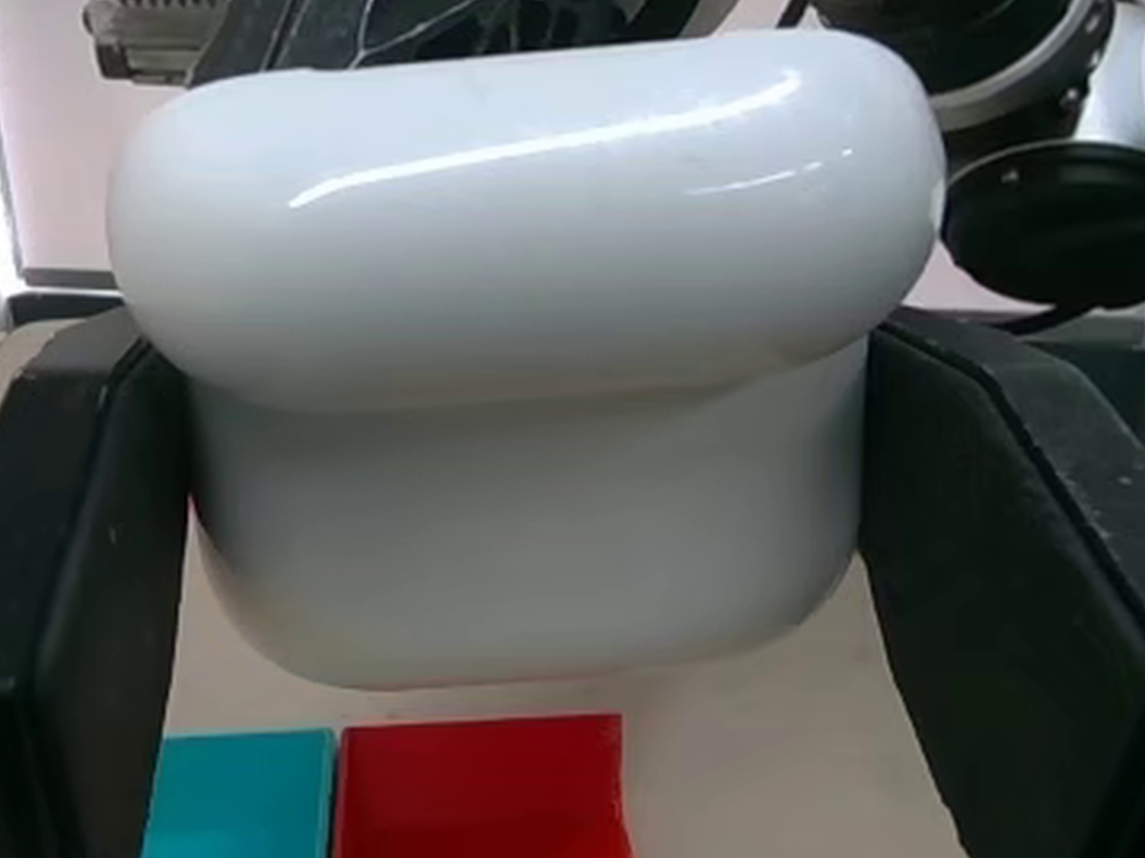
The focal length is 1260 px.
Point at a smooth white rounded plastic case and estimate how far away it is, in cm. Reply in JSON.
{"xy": [515, 323], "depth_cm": 7.6}
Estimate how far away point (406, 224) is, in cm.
7.4
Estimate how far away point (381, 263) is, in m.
0.074
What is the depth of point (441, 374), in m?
0.079
